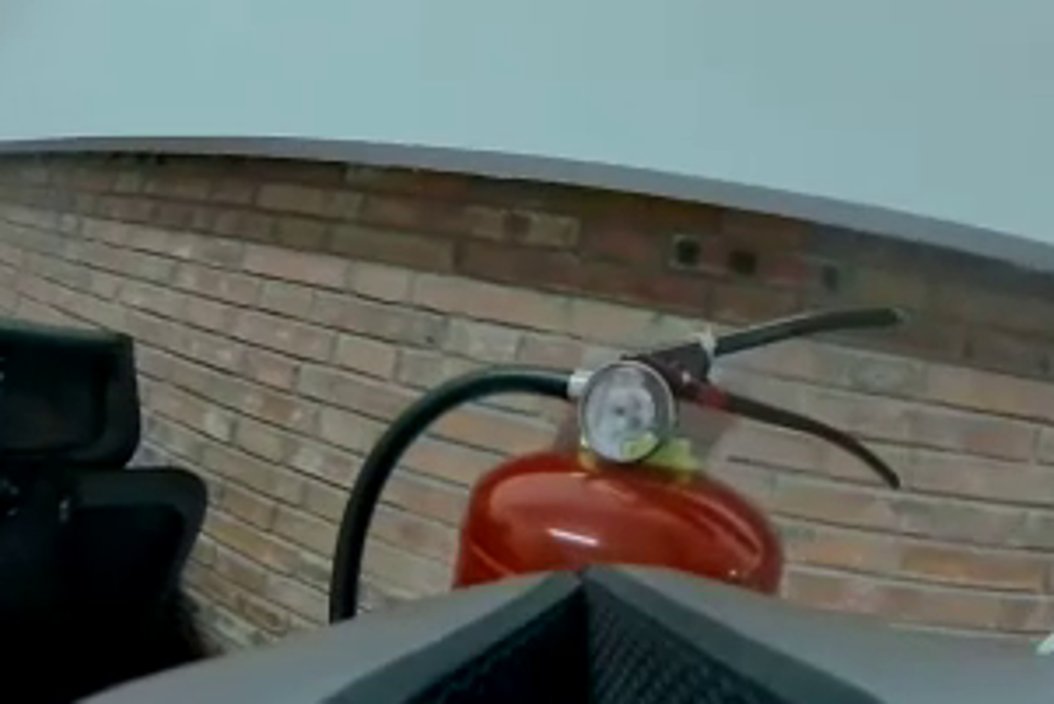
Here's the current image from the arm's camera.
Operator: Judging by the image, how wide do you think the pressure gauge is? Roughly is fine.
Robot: 35 mm
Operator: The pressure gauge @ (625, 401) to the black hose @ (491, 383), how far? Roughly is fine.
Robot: 72 mm
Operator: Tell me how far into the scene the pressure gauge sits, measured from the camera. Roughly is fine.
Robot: 191 mm
